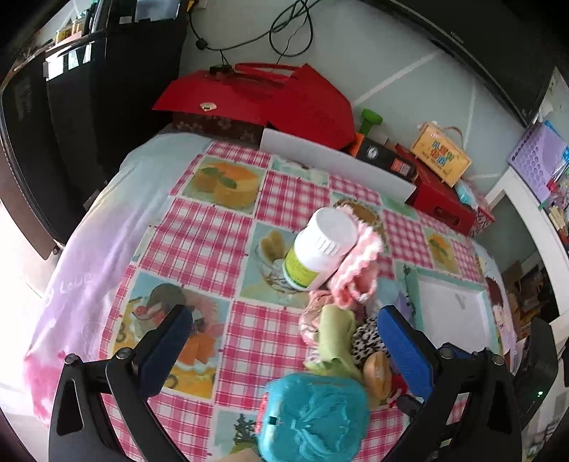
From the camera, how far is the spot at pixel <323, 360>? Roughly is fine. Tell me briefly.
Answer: Roughly 17 cm.
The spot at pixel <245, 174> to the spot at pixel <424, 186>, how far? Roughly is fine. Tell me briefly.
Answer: About 49 cm.
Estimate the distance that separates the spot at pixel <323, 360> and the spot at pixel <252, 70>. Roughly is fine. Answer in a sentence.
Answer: I'd say 55 cm.
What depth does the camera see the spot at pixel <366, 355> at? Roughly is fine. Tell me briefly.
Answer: About 18 cm from the camera.
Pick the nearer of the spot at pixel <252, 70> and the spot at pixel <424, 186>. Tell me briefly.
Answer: The spot at pixel <252, 70>, I think.
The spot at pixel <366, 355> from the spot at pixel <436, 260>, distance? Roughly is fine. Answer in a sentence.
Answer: They're about 32 cm apart.
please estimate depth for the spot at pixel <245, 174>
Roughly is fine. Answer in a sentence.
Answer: I'd say 36 cm.
